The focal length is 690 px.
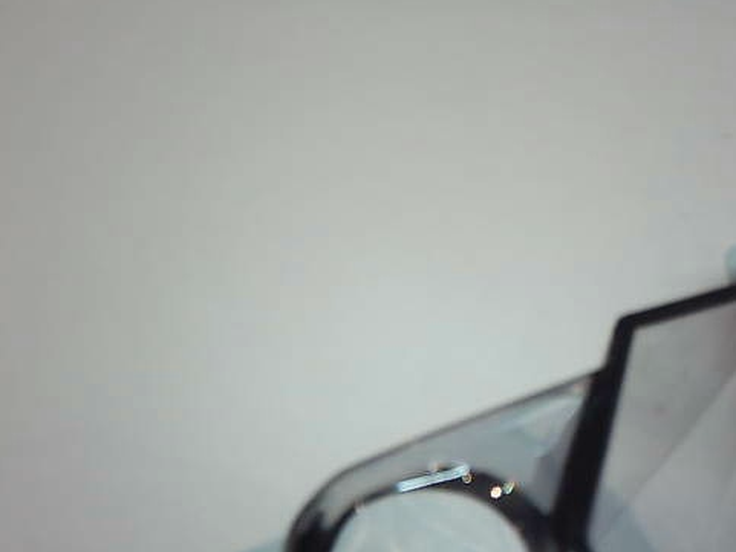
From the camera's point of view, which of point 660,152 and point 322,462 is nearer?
point 322,462

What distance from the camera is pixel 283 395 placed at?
190 millimetres

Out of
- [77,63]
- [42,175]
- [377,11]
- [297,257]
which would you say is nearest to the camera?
[297,257]

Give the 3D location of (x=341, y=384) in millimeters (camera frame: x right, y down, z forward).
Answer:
(-7, 30, 192)

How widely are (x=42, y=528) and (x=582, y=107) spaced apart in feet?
0.76

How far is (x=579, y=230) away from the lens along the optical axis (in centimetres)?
23.1

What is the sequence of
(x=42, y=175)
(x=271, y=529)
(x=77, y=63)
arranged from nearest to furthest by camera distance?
(x=271, y=529) → (x=42, y=175) → (x=77, y=63)

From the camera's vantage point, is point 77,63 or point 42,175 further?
point 77,63

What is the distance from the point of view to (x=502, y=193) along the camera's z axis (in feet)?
0.79

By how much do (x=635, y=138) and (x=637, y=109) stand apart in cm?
1.8

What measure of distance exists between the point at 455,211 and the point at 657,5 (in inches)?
6.59

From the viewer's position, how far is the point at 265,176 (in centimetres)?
24.4

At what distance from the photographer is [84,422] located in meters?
0.18

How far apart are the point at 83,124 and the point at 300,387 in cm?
13.7

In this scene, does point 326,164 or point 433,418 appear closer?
point 433,418

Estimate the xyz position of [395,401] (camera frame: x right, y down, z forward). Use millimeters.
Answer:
(8, 35, 189)

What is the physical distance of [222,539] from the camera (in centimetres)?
16.5

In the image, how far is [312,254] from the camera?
0.728ft

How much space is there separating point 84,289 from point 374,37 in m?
0.16

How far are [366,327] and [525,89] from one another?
132 millimetres

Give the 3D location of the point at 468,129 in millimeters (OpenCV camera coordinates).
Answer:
(38, -55, 262)

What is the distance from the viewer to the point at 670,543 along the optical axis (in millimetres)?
188

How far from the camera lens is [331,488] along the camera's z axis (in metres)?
0.17
